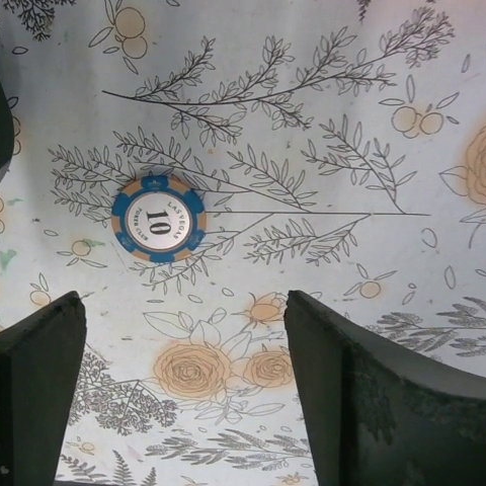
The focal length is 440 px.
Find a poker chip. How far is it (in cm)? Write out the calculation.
Location: (157, 208)
Opposite edges: (111, 218), (206, 218)
Size in pixels = 206 − 111 = 95 px
True size ≈ 3.9 cm
Depth = focal length × true size ÷ size in pixels = 440 × 3.9 ÷ 95 = 18.1 cm
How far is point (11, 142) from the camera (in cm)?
15.3
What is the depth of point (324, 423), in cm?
10.9
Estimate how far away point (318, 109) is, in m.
0.16
